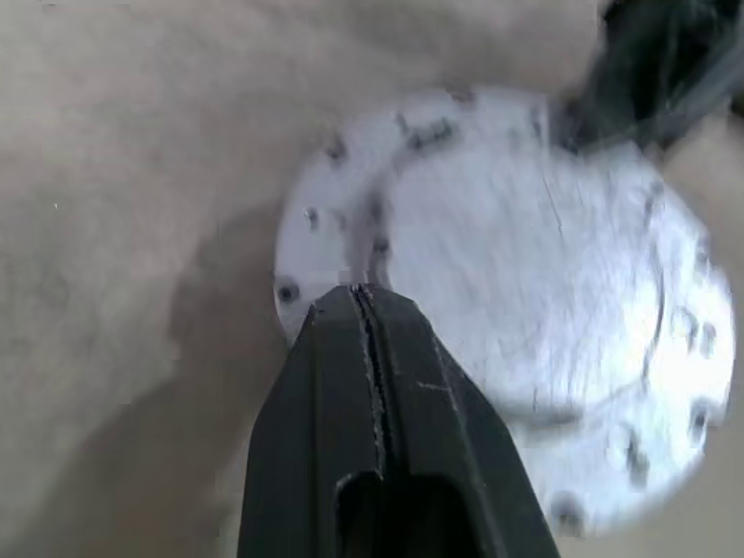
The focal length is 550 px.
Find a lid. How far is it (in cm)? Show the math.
Location: (530, 290)
Edge pixels: (325, 148), (716, 424)
Apparent size = √((716 - 325)² + (424 - 148)²) = 479 px
True size ≈ 9.7 cm
Depth = focal length × true size / apparent size = 550 × 9.7 / 479 = 11.1 cm
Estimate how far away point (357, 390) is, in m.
0.066
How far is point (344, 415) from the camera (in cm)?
6.3
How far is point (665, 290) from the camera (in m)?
0.110
